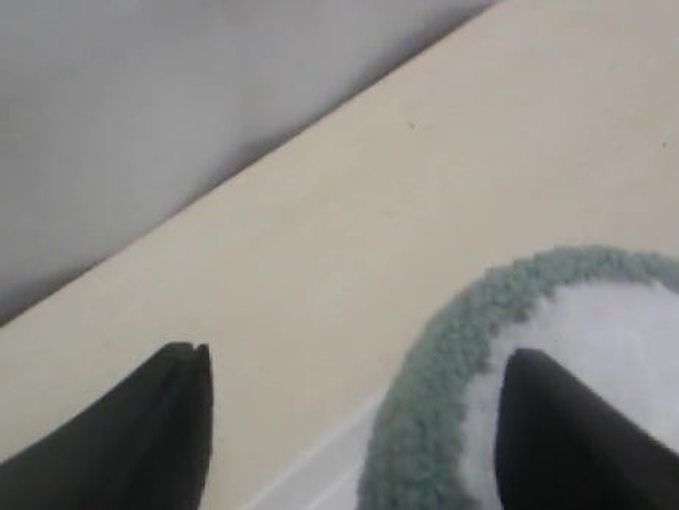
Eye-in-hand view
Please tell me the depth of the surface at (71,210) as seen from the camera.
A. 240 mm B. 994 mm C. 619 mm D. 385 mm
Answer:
D.
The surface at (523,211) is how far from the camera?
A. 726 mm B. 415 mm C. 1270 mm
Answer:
B.
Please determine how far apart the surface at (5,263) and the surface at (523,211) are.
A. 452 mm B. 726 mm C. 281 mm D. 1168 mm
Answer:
C.
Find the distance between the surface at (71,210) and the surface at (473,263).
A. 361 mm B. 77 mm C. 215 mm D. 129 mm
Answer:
C.
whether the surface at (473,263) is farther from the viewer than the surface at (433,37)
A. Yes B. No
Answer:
B.
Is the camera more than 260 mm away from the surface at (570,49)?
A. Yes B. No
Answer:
A.
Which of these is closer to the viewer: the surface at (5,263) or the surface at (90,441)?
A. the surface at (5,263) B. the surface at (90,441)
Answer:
B.
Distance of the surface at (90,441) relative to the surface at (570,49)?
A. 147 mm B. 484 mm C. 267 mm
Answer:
B.
